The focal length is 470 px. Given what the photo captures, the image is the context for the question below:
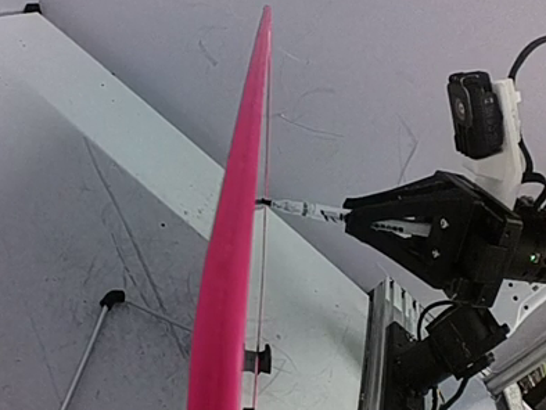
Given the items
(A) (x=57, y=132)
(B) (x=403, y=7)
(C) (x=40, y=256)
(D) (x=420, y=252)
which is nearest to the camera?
(D) (x=420, y=252)

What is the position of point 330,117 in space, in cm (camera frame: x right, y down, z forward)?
(8.4, -12.7, 67.5)

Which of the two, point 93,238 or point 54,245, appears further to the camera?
point 93,238

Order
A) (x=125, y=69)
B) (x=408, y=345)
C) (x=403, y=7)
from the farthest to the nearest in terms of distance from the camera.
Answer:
1. (x=125, y=69)
2. (x=408, y=345)
3. (x=403, y=7)

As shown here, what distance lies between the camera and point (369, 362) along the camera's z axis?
0.59 metres

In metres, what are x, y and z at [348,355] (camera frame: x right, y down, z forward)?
(0.099, 0.191, 0.578)

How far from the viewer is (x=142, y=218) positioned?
496 mm

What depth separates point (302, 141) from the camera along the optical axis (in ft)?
2.29

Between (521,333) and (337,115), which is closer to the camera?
(337,115)

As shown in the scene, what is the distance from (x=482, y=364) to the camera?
19.33 inches

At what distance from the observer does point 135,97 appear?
26.44 inches

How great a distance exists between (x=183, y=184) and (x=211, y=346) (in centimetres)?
55.0

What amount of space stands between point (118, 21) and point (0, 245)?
1.549 ft

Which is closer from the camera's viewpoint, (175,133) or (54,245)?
(54,245)

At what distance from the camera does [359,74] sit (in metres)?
0.64

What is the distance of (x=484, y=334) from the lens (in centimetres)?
50.3

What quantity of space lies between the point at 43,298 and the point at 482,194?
0.34 metres

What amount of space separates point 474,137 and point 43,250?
35.0 cm

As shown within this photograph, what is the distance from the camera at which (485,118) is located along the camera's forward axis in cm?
27.5

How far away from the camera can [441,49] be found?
60.5 centimetres

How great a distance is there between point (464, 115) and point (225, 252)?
0.27 meters

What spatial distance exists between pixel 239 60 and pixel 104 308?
0.43 meters

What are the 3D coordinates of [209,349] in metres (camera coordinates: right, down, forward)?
(-0.008, 0.018, 0.058)
